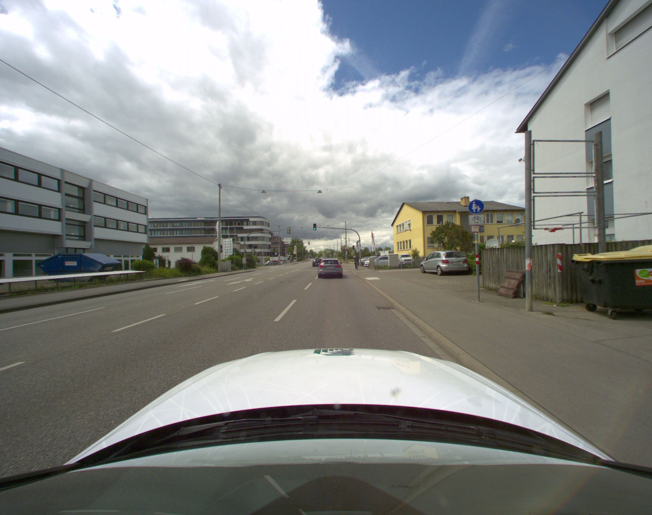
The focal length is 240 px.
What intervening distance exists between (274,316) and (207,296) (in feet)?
17.4

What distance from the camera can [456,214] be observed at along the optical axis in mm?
36077

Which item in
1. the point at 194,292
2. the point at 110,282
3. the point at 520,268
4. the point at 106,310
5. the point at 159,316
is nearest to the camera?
the point at 159,316

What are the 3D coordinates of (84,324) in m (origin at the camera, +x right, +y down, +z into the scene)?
(-6.19, 1.69, 6.13)

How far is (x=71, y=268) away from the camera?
1741 cm

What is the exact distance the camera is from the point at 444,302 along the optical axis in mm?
7325

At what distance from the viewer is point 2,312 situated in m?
8.21

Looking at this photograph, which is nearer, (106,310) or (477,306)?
(477,306)

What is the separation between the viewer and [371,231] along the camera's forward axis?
33373 millimetres

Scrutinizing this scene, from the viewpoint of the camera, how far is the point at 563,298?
21.1 ft

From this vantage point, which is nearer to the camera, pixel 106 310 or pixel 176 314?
pixel 176 314

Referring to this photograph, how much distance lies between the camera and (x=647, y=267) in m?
4.76

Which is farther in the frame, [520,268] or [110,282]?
[110,282]

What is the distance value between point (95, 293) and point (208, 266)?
1589 centimetres

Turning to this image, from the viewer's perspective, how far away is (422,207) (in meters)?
38.3

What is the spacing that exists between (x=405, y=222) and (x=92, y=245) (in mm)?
47331

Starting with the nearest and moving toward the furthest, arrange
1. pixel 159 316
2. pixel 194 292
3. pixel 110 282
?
1. pixel 159 316
2. pixel 194 292
3. pixel 110 282

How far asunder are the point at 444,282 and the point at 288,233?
92.4 feet

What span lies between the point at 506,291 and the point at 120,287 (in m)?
19.2

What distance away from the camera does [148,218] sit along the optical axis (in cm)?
4534

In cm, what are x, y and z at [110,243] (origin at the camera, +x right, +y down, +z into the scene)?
(-3438, -188, 3815)

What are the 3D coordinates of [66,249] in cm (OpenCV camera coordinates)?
(-3328, -88, 3077)

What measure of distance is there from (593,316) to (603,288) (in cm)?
72
